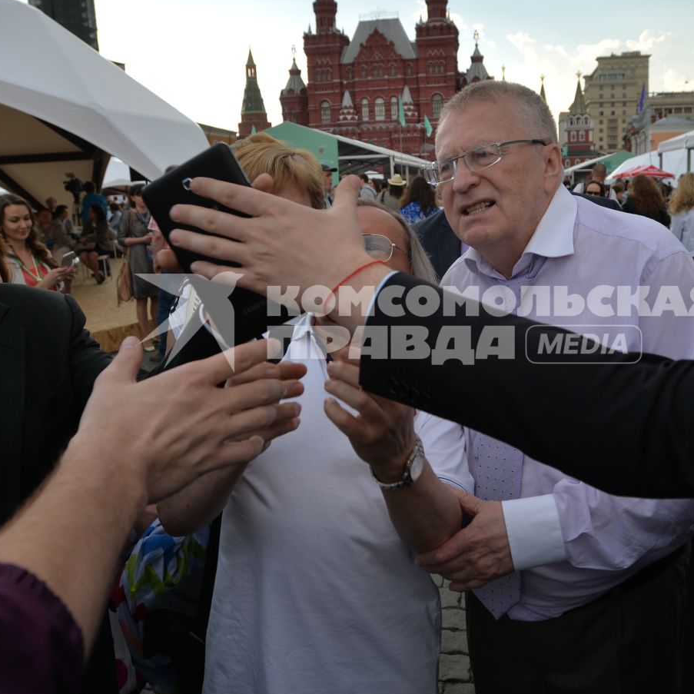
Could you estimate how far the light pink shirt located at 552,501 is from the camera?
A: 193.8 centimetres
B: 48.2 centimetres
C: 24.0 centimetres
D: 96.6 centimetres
D
